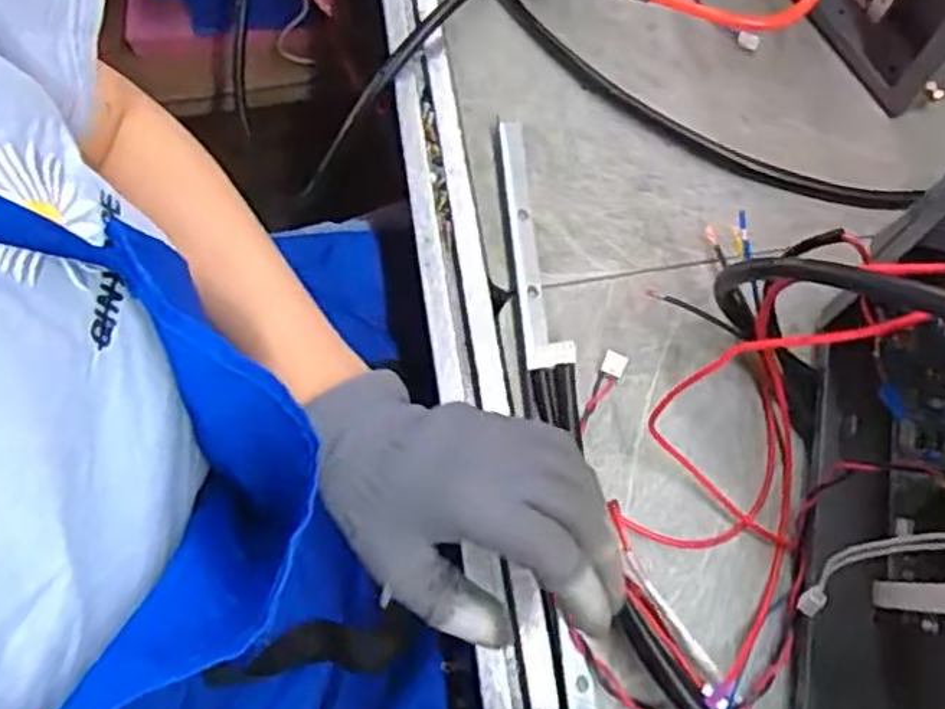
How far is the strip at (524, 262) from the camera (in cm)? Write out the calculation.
Opposite edges: (501, 120), (531, 364)
True size ≈ 15.7 cm
Apparent size = √((531 − 501)² + (364 − 120)²) = 246 px
Focal length ≈ 840 px
Distance from the camera = focal length × true size / apparent size = 840 × 15.7 / 246 = 53.6 cm
